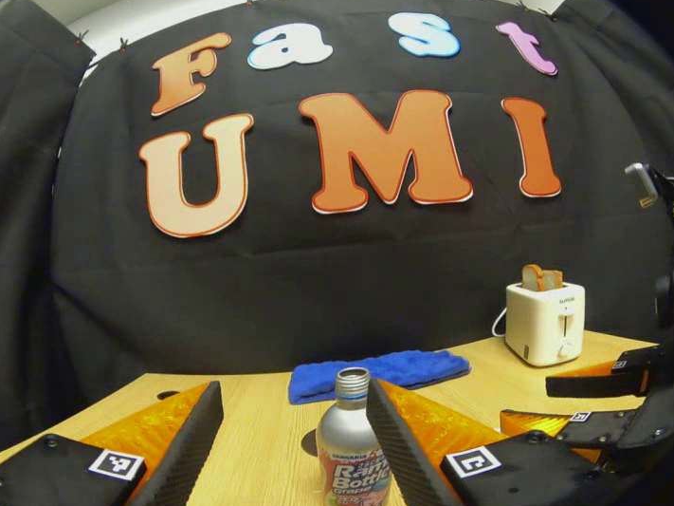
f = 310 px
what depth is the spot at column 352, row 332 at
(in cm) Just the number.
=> 56.3
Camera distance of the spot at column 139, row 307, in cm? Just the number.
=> 52.4
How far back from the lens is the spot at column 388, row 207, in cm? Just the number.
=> 55.1
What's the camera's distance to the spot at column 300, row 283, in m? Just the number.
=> 0.548
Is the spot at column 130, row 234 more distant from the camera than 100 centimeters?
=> nope
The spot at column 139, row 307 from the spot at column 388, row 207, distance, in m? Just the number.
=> 0.550
